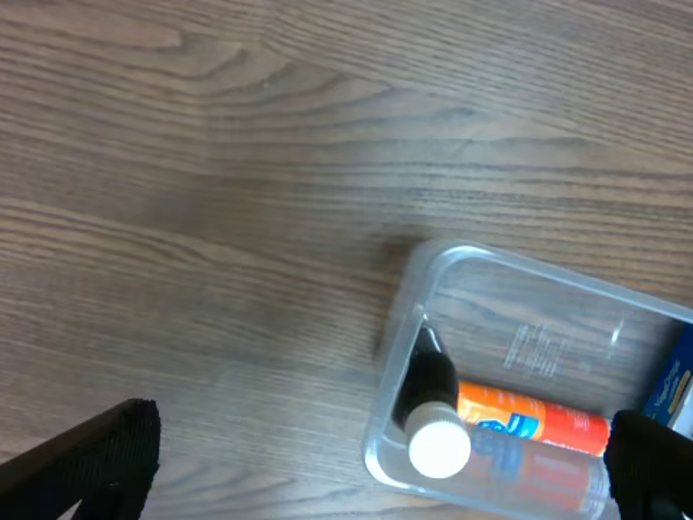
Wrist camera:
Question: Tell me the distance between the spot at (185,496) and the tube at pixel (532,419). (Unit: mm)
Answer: 254

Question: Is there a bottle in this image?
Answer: yes

